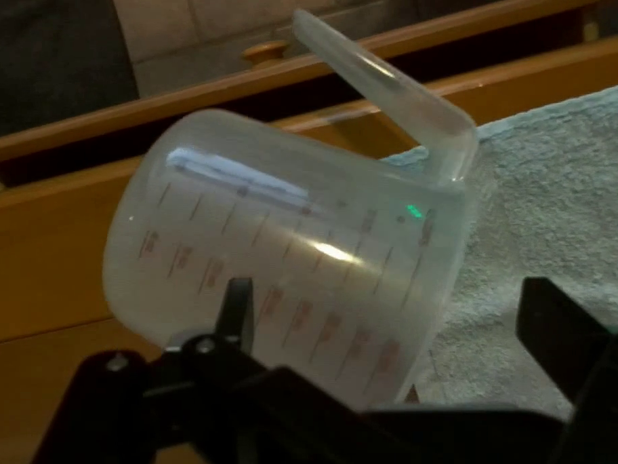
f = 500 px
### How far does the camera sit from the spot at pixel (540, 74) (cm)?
Approximately 26.3cm.

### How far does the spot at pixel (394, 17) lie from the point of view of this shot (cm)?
That's 107.7cm.

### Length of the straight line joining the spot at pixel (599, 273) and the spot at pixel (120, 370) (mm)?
Approximately 273mm.

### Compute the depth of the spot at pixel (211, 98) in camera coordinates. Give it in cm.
38.3cm from the camera.

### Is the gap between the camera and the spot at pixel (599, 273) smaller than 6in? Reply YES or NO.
NO

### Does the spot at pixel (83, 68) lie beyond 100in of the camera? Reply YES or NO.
NO

